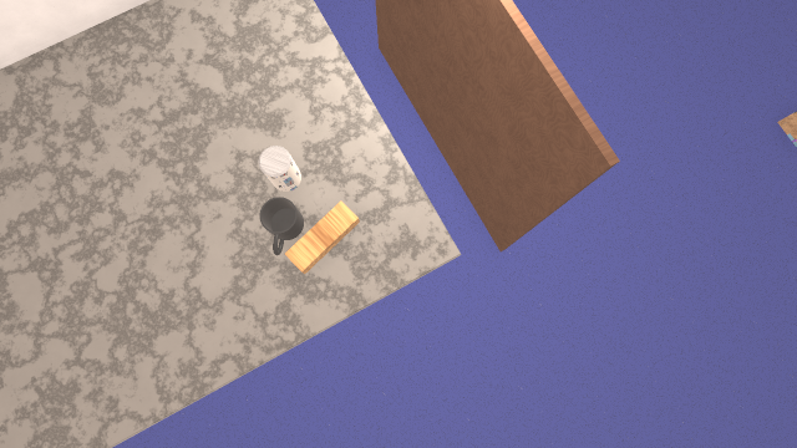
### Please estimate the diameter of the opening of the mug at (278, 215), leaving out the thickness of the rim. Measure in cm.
7

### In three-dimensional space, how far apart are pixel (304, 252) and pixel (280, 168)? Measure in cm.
18

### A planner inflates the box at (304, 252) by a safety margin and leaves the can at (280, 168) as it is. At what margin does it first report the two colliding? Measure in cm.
10

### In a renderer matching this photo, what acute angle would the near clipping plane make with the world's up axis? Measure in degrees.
78

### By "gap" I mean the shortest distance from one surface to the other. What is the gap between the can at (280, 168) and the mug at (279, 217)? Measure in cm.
3

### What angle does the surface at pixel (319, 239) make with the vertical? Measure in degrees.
90

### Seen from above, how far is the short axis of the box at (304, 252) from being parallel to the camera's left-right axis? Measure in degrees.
45

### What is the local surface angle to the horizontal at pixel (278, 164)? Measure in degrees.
1

